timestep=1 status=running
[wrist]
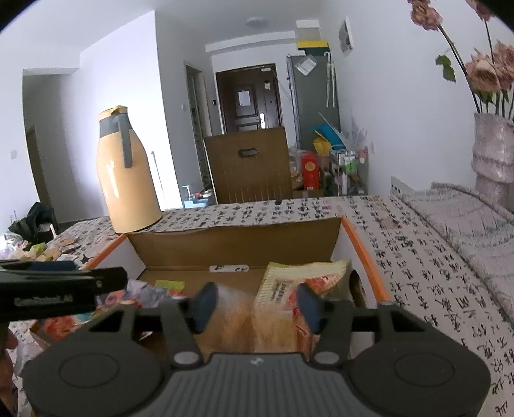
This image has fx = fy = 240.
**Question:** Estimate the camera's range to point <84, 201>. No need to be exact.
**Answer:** About 10 feet.

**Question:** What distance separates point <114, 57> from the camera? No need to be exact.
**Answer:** About 7 feet.

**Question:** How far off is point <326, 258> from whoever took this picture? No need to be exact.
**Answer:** About 1 foot.

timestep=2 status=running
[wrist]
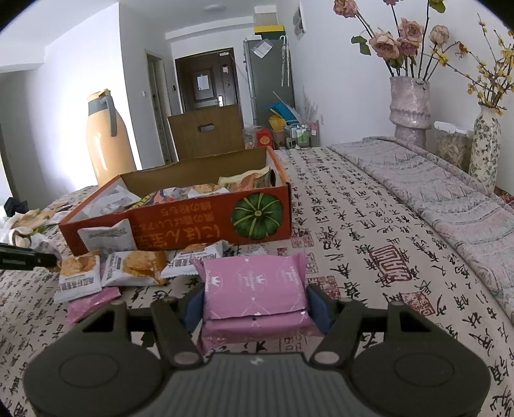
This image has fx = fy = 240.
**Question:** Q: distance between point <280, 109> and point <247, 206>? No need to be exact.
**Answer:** About 9 feet.

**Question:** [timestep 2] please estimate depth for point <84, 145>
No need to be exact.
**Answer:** About 8 feet.

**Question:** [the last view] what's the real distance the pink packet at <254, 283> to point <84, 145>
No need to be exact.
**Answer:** About 11 feet.

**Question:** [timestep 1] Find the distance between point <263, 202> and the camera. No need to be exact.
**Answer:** About 2 feet.

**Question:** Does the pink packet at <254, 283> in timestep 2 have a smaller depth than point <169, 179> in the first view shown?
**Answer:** Yes.

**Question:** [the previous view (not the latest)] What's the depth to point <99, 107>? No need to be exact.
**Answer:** About 8 feet.

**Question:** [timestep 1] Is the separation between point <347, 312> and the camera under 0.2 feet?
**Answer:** No.

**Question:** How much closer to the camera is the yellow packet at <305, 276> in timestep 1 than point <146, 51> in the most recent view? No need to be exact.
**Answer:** 7 feet.

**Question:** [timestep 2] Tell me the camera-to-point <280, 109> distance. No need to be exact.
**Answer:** About 8 feet.

